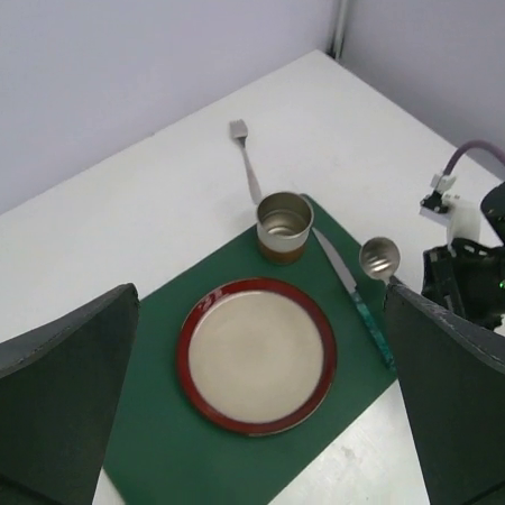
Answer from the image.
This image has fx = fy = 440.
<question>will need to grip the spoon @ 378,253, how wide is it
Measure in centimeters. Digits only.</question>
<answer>4.9</answer>
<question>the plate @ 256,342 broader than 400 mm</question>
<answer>no</answer>
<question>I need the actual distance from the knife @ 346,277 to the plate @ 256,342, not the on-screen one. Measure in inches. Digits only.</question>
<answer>6.3</answer>
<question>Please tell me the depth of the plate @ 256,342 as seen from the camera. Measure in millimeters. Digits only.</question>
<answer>569</answer>
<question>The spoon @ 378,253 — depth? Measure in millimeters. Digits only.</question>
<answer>529</answer>
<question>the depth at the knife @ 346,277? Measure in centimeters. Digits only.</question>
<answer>62.7</answer>
